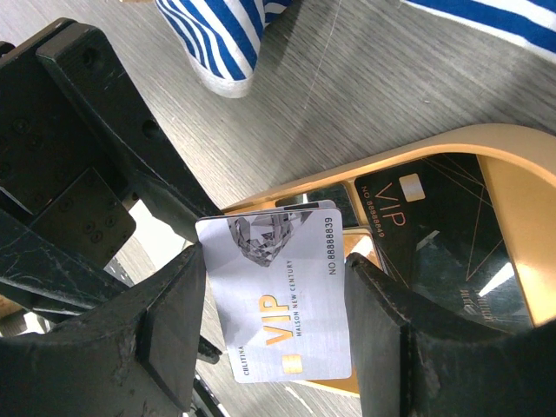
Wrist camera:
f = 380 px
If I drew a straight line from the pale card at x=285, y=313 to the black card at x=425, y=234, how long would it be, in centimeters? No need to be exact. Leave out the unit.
7
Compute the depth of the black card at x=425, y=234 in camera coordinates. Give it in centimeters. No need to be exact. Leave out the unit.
16
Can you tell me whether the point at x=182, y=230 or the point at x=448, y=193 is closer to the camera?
point at x=448, y=193
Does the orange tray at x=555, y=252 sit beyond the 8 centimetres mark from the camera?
yes
